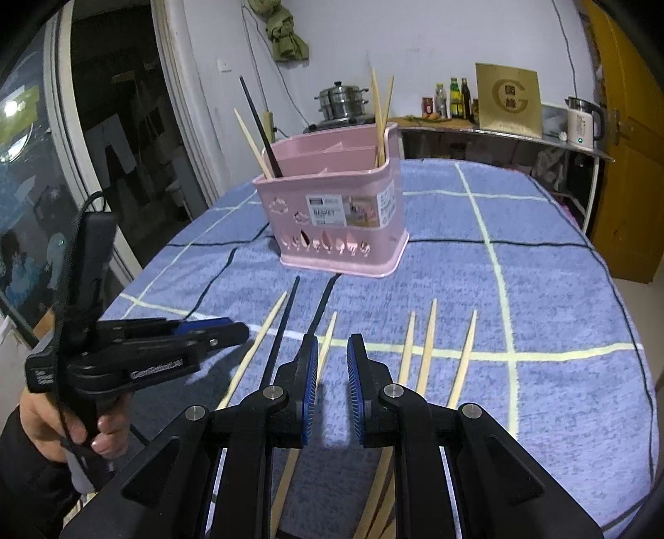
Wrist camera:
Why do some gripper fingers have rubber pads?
Rubber pads add friction, so the gripper can hold objects without them slipping.
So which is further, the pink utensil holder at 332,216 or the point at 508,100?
the point at 508,100
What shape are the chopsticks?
Long, thin and tapered
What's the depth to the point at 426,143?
47.4 inches
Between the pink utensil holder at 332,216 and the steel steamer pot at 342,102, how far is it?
47.6 inches
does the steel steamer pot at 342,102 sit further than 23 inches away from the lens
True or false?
true
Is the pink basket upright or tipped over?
The pink basket is standing upright.
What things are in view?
A pink basket, chopsticks, a cloth-covered table, black grippers, a hand, a metal pot, bottles, a kettle, a gold box or bag and a wooden door are in view.
